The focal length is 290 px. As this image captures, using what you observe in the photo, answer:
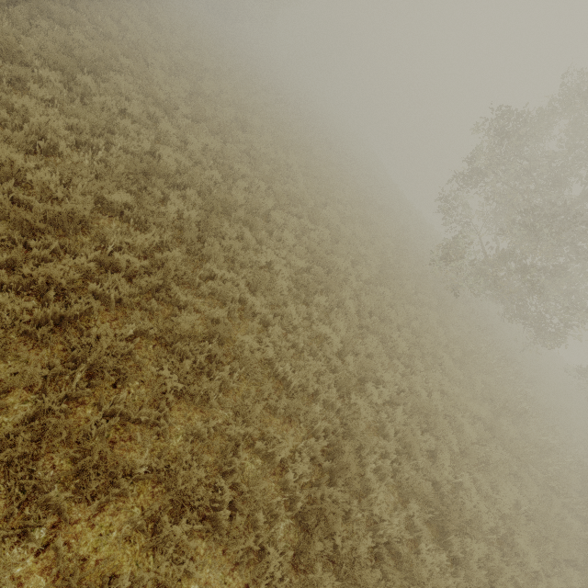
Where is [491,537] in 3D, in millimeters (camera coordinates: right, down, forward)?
(4462, 5497, 6625)

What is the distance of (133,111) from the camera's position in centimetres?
848

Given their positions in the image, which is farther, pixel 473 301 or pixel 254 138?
pixel 473 301

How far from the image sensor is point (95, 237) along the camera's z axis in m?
5.31

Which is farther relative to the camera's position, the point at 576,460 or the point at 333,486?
the point at 576,460

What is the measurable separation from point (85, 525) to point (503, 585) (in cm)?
784

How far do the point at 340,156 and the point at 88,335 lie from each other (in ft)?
85.0

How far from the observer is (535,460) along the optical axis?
10148 mm

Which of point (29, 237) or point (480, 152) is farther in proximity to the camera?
point (480, 152)

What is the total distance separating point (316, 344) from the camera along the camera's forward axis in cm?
751

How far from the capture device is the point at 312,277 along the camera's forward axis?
878 centimetres

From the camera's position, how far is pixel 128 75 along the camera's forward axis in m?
9.90

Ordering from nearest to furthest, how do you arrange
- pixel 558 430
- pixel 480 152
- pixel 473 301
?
pixel 558 430 → pixel 480 152 → pixel 473 301

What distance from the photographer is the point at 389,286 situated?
12211 mm

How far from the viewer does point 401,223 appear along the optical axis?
72.6ft

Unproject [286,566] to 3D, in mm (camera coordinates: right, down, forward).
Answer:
(-97, 3399, 3668)

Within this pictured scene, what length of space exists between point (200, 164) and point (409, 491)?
10261 millimetres

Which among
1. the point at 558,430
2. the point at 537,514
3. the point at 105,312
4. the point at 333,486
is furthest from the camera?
the point at 558,430

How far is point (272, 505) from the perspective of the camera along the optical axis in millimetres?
4129

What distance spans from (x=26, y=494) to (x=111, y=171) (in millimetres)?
5882

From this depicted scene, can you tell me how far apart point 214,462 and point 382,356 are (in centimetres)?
538

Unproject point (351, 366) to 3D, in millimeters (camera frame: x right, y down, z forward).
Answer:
(1468, 1844, 7516)

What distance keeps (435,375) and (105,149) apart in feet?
37.7
